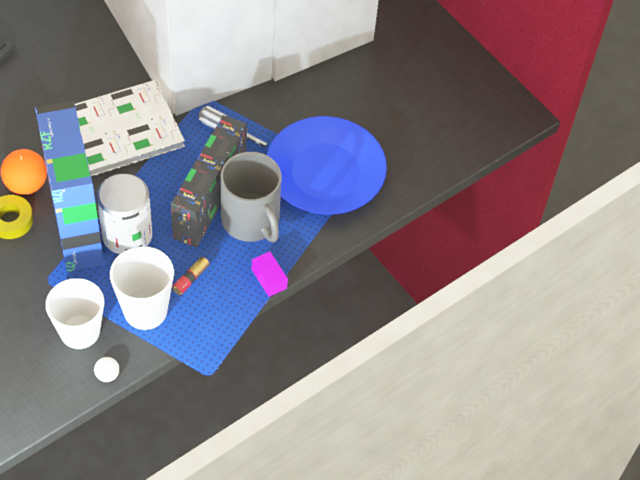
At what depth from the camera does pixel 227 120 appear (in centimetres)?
212.4

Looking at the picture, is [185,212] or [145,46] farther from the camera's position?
[145,46]

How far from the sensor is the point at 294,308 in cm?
307.6

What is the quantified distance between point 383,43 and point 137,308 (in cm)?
67.2

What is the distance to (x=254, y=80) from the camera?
2.273 meters

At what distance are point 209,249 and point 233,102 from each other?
0.922ft

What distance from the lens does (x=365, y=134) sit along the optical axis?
2.215 metres

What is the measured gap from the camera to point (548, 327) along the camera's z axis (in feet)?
5.595

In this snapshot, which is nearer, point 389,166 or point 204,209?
point 204,209

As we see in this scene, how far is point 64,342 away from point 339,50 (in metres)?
0.674

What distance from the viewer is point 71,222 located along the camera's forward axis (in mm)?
1972

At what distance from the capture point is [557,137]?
7.572 ft

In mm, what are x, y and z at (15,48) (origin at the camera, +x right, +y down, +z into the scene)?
(-492, -310, 2297)

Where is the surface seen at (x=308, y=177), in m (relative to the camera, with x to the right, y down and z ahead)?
(-0.018, -0.096, 2.184)

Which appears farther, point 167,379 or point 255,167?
point 167,379

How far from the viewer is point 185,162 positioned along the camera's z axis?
2.192 metres

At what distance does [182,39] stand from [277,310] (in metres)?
1.074

